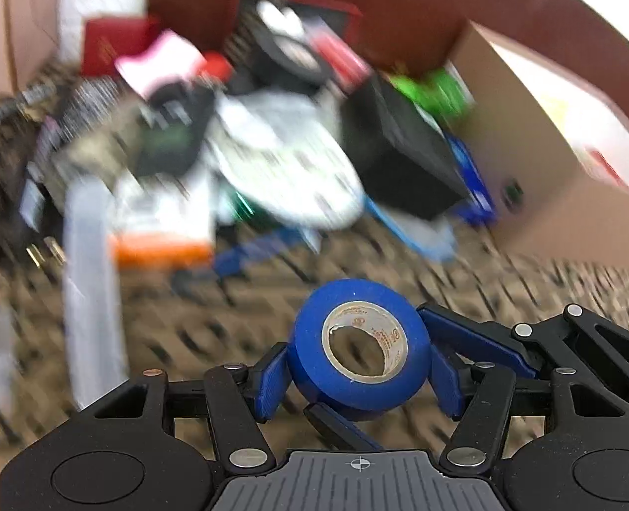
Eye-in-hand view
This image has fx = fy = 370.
### Where along the depth axis is pixel <141, 159>, counting from the camera (cm)? No need to be exact.
21 cm

### Where along the depth axis is the patterned cloth seen at <243, 321>, counting from the camera (cm)? No need to be exact.
21 cm

### Where along the depth axis is the blue tape roll seen at <361, 351>, counting from the camera (cm)? No need to be exact.
21 cm

### Where along the depth axis is pixel <119, 132>, counting from the camera (cm)? No need to be exact.
22 cm

### Where along the depth axis is pixel <372, 220>, counting from the camera (cm)? No need to be exact.
28 cm

### Where along the depth axis is pixel <537, 206>, counting from the camera (cm)? No need to be exact.
26 cm

### Please tell me the depth of pixel <376, 207> as seen from the camera. Answer in cm. No need to be exact.
26 cm

